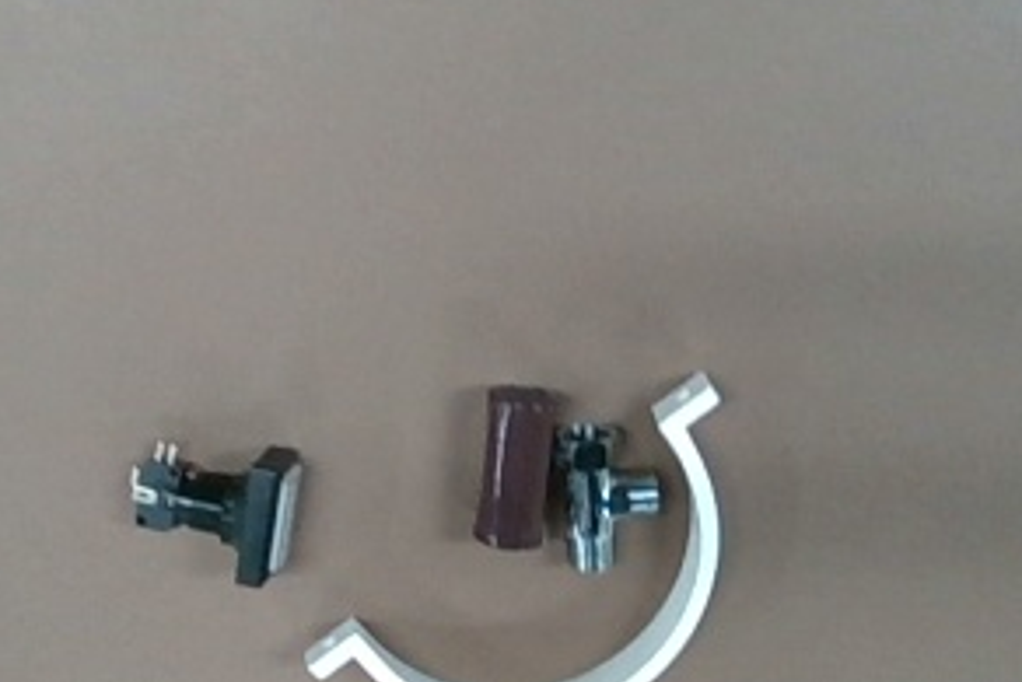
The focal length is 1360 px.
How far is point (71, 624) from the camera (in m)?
0.570
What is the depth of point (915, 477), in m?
0.557
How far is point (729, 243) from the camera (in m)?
0.532
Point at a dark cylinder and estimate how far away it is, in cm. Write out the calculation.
Pixel: (516, 449)
Endpoints: (507, 548), (525, 385)
Span in the image = sqrt((525 - 507)**2 + (548 - 385)**2) = 164 px
Actual span ~ 6.5 cm
Distance = focal length * actual span / span in the image = 1360 * 6.5 / 164 = 53.9 cm
